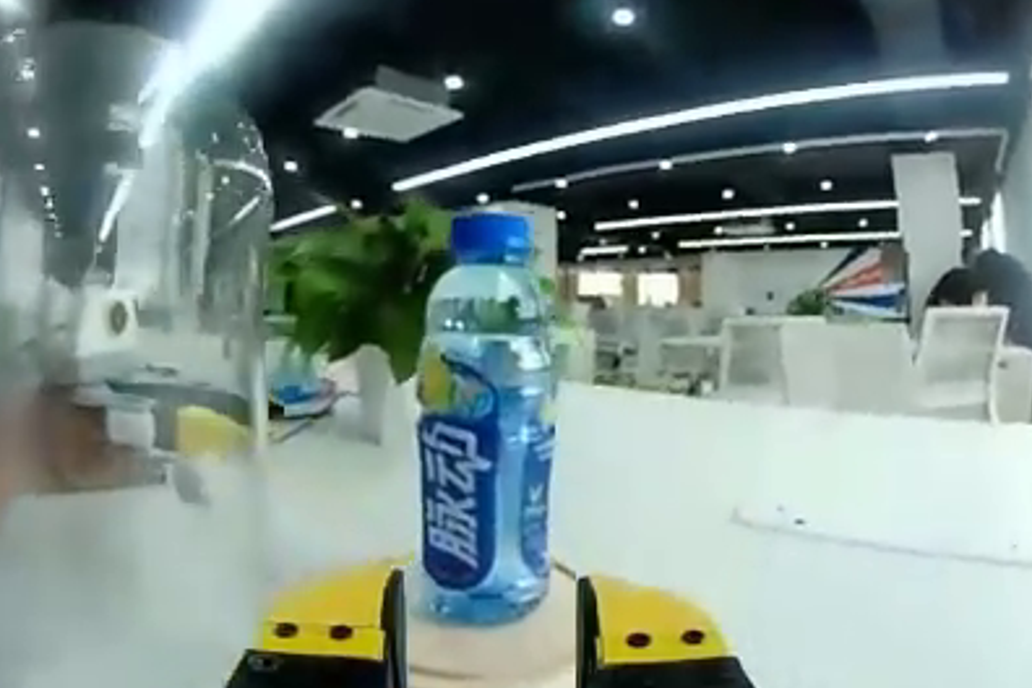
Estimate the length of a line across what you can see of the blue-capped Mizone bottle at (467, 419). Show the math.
Real span ≈ 6.4 cm
Endpoints: (418, 419), (553, 419)
Span in the image = 553 - 418 = 135 px
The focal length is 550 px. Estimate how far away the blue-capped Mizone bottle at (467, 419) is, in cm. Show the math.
Depth = focal length × real span / span in the image = 550 × 6.4 / 135 = 26.1 cm
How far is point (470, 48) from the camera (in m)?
3.395
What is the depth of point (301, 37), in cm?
316.3
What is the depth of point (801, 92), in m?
3.315
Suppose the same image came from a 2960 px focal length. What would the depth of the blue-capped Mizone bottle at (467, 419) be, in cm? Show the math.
Depth = focal length × real span / span in the image = 2960 × 6.4 / 135 = 140.3 cm
